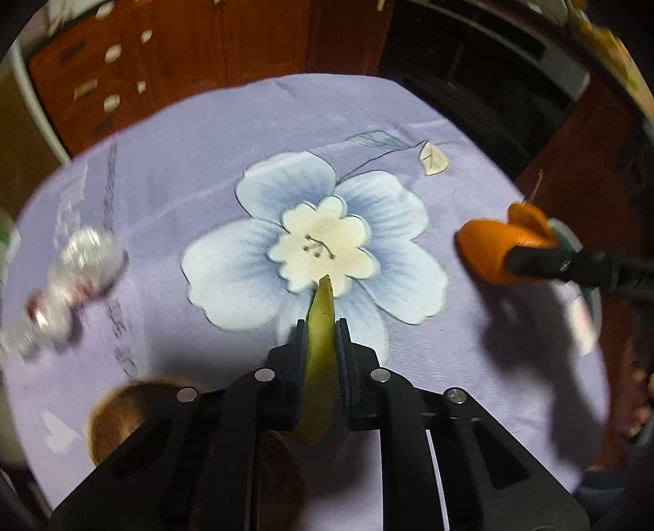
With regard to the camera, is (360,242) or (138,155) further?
(138,155)

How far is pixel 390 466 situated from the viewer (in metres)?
0.042

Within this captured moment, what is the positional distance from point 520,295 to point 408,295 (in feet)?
0.357

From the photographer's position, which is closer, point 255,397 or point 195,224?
point 255,397

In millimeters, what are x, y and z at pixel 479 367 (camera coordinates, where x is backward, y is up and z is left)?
(-129, -66, -104)

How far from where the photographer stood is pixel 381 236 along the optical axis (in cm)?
16.1

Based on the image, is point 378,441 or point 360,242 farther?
point 360,242

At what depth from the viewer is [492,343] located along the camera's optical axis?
13.7cm

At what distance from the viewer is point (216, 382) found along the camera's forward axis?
0.114 m

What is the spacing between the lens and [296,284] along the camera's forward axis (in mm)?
142

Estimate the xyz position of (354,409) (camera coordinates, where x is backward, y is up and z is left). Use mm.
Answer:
(-66, -43, -10)

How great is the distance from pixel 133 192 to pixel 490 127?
737 millimetres

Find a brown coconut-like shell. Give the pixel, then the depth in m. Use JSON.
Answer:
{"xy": [134, 413], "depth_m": 0.096}

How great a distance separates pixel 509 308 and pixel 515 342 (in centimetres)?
2.7

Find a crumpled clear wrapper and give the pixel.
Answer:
(69, 277)

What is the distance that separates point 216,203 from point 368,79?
274mm

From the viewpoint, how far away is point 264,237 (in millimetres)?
152

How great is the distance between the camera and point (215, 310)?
0.130 metres

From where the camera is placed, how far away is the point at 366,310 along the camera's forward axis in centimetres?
13.9

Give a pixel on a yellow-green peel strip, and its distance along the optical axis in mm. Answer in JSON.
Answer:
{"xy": [321, 322], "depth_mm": 123}

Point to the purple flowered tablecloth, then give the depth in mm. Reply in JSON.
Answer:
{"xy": [204, 163], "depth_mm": 174}
